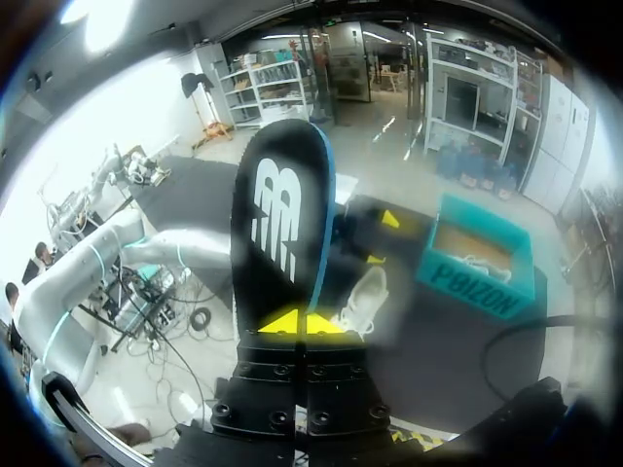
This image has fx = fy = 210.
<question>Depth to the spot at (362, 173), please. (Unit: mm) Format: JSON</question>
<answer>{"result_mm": 2344}</answer>
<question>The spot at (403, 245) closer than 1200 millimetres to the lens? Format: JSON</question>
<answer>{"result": true}</answer>
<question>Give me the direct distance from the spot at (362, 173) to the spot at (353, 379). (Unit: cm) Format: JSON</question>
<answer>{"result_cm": 251.1}</answer>
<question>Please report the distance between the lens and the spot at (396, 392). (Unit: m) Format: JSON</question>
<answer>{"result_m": 0.374}</answer>
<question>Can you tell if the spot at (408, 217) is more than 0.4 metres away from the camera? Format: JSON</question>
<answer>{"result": true}</answer>
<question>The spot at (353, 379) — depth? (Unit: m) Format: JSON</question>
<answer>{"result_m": 0.064}</answer>
